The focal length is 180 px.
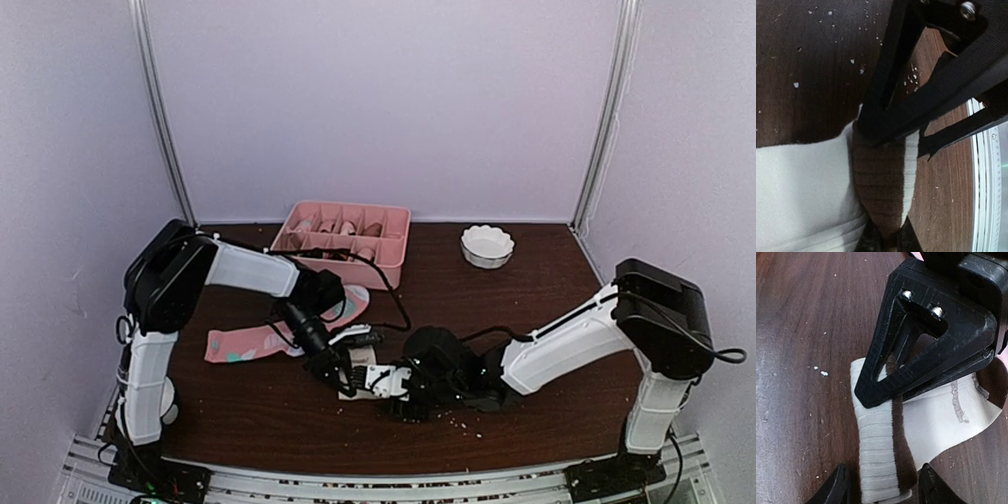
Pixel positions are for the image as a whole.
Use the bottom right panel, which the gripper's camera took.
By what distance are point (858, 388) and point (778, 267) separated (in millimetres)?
147

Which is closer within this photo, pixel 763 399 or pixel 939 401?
pixel 763 399

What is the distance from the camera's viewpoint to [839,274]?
0.152 m

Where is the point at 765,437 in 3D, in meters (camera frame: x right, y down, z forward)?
(-0.072, 0.037, 0.090)

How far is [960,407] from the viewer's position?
145 millimetres

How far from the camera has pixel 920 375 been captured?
0.264ft

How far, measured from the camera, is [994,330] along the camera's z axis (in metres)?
0.064

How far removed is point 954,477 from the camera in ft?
0.405

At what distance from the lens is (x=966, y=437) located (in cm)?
13.9

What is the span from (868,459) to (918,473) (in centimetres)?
5.0

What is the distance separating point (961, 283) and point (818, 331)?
0.103m

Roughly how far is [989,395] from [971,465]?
0.229 feet

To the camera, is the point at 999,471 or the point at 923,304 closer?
the point at 923,304

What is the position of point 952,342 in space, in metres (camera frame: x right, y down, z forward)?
(0.029, -0.015, 0.068)

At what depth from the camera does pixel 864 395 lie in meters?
0.099

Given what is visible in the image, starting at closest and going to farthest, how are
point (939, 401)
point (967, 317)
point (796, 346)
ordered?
1. point (967, 317)
2. point (796, 346)
3. point (939, 401)

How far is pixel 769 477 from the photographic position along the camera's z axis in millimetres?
82
